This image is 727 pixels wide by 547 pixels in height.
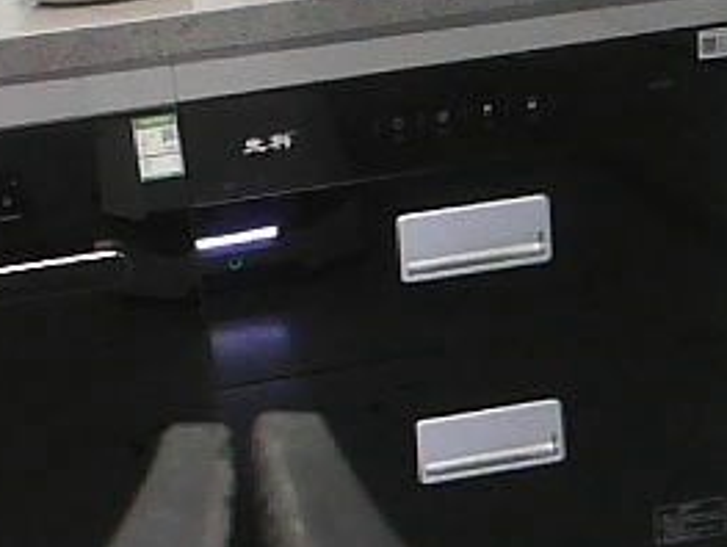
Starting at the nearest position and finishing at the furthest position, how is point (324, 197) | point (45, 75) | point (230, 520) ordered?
point (230, 520), point (45, 75), point (324, 197)

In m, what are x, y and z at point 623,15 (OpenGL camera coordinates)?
(0.264, 0.264, -1.413)

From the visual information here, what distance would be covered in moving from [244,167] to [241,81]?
3.52 inches

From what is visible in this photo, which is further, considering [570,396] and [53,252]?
[570,396]

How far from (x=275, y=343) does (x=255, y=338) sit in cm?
2.2

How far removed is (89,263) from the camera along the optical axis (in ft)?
4.445

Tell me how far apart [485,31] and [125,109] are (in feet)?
1.217

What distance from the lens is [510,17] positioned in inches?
54.62

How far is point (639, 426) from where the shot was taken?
158.7 centimetres

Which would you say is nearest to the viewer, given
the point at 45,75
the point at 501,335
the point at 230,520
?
the point at 230,520

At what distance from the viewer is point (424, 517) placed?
1568 mm

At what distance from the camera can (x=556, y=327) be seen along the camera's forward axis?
1.522m

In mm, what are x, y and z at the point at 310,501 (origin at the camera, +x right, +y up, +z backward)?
(-4, -16, -101)

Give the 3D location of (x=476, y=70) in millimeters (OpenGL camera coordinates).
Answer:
(116, 207, -1402)

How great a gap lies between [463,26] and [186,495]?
4.301 ft

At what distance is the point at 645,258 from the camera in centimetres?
151.6

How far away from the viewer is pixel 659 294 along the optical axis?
1.535 meters

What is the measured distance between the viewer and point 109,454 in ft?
4.761

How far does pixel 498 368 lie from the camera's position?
1524 mm

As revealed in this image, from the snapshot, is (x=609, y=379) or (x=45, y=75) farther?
(x=609, y=379)

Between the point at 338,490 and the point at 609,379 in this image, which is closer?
the point at 338,490

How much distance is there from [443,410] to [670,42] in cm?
45.9

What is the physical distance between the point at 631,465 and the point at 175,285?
22.28 inches
